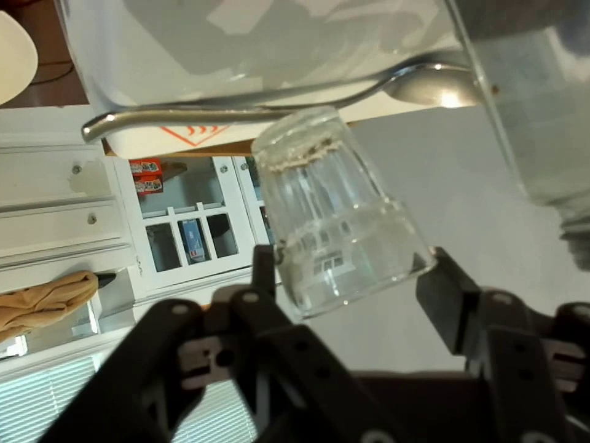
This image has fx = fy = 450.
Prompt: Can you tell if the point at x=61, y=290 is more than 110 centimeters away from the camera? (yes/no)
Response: yes

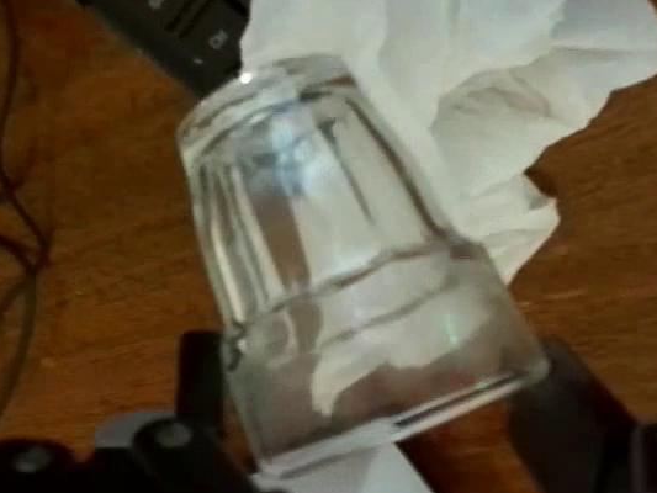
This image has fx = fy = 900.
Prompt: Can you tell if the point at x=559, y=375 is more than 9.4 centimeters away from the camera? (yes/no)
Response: yes

